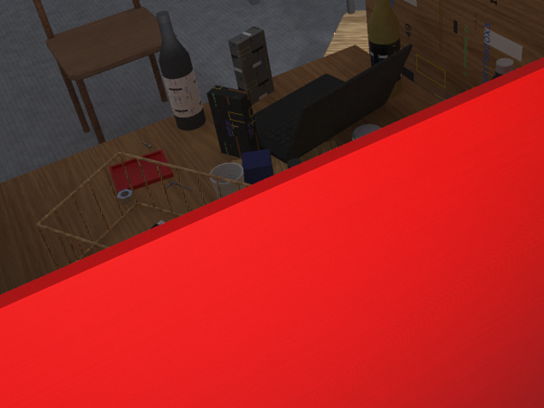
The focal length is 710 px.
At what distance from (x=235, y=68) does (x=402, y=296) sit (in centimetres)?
98.4

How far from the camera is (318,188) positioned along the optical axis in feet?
2.70

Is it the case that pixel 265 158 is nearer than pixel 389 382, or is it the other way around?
pixel 389 382

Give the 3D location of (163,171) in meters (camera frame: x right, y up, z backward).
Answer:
(-0.257, 0.076, -1.690)

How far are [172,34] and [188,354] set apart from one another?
1.01 meters

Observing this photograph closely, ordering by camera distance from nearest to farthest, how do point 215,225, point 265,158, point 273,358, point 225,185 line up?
point 215,225 → point 273,358 → point 225,185 → point 265,158

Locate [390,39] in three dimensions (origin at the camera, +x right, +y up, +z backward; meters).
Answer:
(0.283, 0.393, -1.694)

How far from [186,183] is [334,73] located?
1.835 feet

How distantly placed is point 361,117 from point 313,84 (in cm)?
21.0

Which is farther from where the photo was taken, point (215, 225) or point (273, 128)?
point (273, 128)

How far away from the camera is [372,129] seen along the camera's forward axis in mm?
1484

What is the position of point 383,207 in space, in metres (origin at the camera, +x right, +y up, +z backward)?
(0.140, -0.004, -0.891)

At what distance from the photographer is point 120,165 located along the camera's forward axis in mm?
1729

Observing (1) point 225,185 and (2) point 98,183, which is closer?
(1) point 225,185

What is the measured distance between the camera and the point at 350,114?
1.66m

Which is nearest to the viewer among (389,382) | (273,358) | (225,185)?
(273,358)

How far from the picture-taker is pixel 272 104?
6.007ft

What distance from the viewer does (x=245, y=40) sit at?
176.5cm

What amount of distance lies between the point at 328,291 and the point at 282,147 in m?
0.79

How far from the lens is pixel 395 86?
1.78m

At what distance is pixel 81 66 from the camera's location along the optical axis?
8.811 ft

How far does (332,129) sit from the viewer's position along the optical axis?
165.8cm

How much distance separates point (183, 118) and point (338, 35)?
98.3cm
